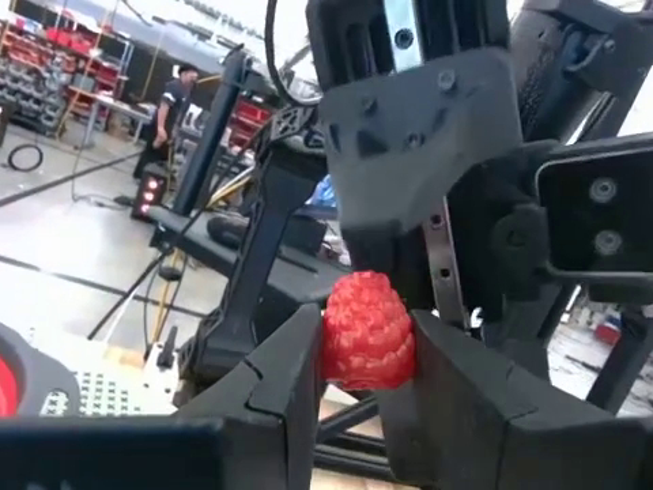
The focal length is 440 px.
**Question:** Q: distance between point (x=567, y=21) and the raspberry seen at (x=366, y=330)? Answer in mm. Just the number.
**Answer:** 178

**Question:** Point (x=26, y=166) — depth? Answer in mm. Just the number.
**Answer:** 3937

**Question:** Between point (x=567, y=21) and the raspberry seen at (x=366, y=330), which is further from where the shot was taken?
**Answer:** point (x=567, y=21)

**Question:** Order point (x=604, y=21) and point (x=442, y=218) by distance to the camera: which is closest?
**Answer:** point (x=442, y=218)

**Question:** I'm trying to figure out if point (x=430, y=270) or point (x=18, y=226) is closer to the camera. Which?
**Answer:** point (x=430, y=270)

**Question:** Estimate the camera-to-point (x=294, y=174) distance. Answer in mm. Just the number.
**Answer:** 521

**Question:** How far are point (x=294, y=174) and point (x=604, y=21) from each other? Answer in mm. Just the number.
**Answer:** 371

